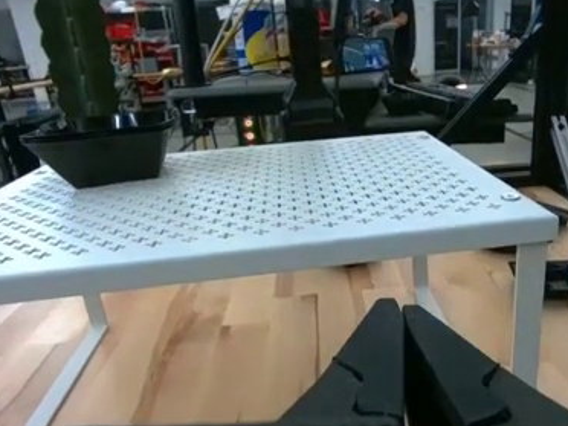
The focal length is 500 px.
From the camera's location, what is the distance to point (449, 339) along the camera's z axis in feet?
0.263

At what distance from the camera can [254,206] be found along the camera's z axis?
27.2 centimetres

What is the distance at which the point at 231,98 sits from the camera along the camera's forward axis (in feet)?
3.552

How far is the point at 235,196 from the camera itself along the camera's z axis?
0.295m

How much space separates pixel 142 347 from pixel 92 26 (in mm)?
350

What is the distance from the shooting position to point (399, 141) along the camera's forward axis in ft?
1.256

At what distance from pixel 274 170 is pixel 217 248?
0.131 meters

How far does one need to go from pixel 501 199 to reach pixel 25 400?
37.0cm

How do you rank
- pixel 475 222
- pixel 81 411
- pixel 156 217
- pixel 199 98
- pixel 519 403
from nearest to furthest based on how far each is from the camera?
pixel 519 403 → pixel 475 222 → pixel 156 217 → pixel 81 411 → pixel 199 98

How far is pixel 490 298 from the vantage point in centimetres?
44.8

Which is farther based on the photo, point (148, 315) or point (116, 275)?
point (148, 315)

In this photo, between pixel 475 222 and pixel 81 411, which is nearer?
pixel 475 222

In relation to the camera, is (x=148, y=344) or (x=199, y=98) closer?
(x=148, y=344)

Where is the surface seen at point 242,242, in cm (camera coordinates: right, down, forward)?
(-1.8, 1.3, 22.6)

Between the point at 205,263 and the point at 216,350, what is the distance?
0.228 meters

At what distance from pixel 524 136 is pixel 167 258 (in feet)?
2.255

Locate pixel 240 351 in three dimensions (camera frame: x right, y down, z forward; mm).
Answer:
(-35, 117, 421)

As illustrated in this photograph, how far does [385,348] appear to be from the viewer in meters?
0.078

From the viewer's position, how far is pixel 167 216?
0.275 meters

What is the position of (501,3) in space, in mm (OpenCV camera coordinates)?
(1389, -1342, 3043)

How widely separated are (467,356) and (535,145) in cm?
74.2

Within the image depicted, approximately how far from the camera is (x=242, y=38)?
50.70 inches

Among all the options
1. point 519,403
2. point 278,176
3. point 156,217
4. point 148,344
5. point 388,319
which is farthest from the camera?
point 148,344
